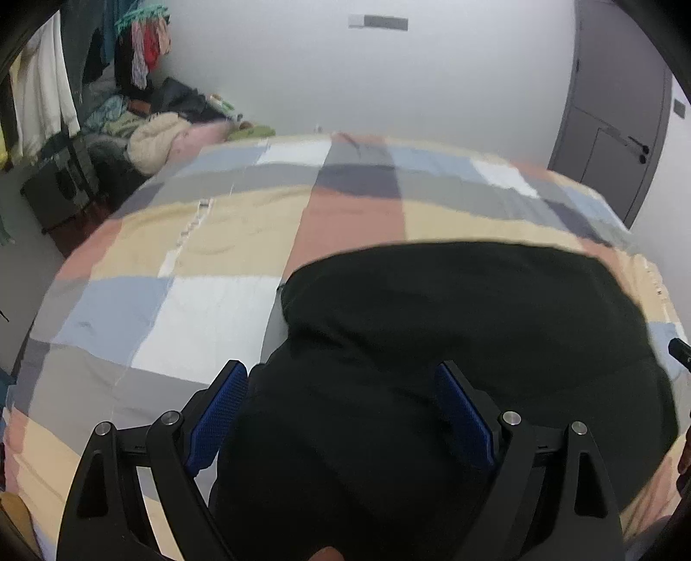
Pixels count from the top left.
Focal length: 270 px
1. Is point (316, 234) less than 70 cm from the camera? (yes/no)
Yes
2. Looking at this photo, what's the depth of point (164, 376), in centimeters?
I'd estimate 26.2 cm.
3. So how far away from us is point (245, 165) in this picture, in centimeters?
It's 62.1 cm away.
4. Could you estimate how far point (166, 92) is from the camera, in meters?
Around 1.004 m.
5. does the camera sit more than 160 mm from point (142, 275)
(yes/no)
Yes
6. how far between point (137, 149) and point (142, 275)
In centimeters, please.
Roughly 130.4 cm in a straight line.
